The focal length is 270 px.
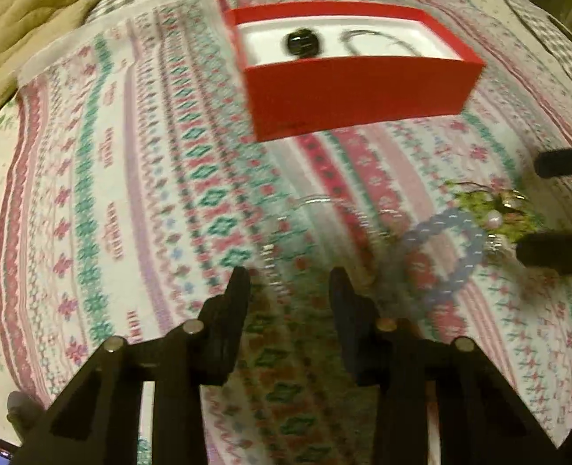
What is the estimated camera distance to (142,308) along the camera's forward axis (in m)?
0.128

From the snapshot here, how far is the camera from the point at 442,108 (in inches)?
6.67

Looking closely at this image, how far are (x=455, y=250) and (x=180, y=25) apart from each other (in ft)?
1.155

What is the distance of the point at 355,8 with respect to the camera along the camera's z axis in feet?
0.522

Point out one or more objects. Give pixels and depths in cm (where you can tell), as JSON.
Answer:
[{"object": "red box", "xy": [355, 94], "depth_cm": 14.4}, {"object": "black hair clip", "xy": [300, 41], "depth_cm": 13.8}, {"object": "blue bead bracelet", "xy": [451, 248]}, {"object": "clear bead bangle", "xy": [320, 212]}, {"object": "olive quilt", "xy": [13, 20]}]

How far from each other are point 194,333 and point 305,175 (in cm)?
11.0

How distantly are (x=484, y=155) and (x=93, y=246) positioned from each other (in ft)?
0.932

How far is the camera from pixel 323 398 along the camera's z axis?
10.9 cm

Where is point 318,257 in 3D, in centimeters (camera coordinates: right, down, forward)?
(1.7, 1.3, 13.8)

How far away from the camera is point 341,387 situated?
11.1 cm

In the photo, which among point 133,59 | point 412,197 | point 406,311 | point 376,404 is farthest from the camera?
point 133,59

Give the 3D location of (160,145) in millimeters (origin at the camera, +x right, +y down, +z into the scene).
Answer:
(-84, -56, 160)

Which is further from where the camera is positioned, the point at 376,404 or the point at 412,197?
the point at 412,197

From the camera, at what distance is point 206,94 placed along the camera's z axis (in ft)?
0.594

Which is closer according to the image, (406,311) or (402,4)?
(406,311)

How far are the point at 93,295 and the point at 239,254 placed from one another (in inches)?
3.78

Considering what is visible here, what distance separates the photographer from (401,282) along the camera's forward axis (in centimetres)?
13.4

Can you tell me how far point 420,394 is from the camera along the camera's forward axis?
0.171ft
